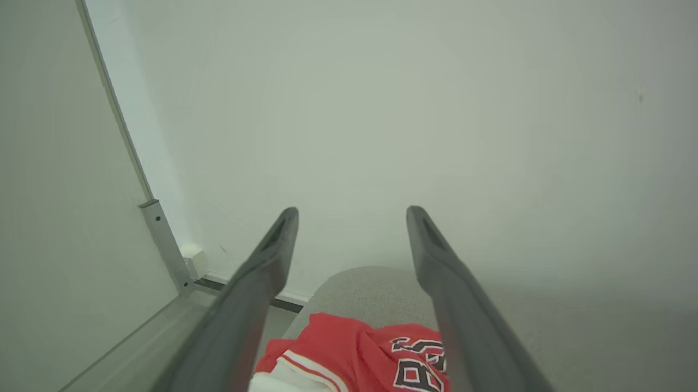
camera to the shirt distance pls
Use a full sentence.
Along the camera's viewing axis, the shirt is 25.0 centimetres out.
